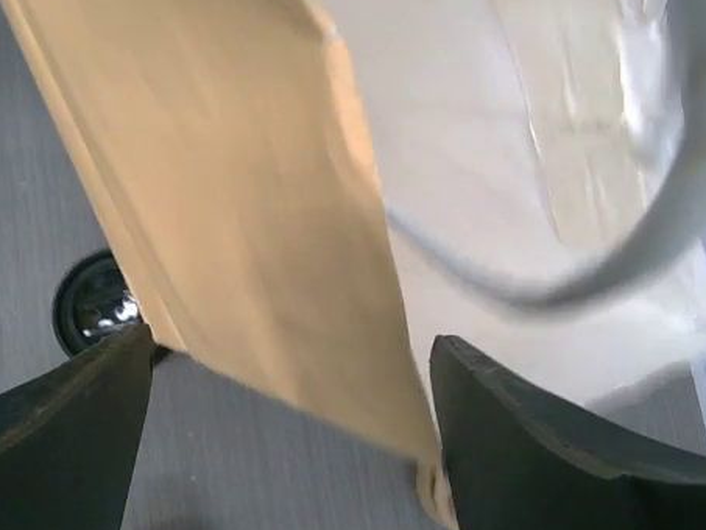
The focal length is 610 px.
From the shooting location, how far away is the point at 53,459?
0.294ft

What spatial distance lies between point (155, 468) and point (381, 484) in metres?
0.195

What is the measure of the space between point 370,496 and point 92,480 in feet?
1.497

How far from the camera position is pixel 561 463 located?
3.16 inches

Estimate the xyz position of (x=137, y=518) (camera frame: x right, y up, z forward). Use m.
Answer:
(-0.169, -0.200, 0.463)

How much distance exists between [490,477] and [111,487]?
74 mm

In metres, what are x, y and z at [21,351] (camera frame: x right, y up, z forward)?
(-0.262, -0.068, 0.459)

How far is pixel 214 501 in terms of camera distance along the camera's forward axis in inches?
19.11

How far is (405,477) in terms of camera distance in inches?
21.39

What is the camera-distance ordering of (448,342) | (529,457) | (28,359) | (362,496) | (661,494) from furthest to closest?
(362,496) > (28,359) > (448,342) > (529,457) > (661,494)

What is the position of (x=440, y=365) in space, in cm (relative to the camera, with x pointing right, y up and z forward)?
(2.0, -2.4, 14.6)

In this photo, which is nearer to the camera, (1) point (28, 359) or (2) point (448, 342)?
(2) point (448, 342)

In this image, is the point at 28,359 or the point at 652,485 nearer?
the point at 652,485

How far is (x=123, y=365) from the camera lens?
12.6 centimetres

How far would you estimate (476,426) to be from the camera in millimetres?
117

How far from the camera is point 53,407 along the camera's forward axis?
9.0cm

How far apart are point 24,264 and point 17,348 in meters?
0.068

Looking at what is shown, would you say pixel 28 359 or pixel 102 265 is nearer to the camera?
pixel 102 265

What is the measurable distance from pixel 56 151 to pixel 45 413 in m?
0.475

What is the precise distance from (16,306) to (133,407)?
39.6 centimetres

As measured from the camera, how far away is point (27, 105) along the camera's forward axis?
498 millimetres

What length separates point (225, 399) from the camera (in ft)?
1.657

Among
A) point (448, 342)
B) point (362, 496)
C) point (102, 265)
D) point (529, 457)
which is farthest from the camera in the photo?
point (362, 496)
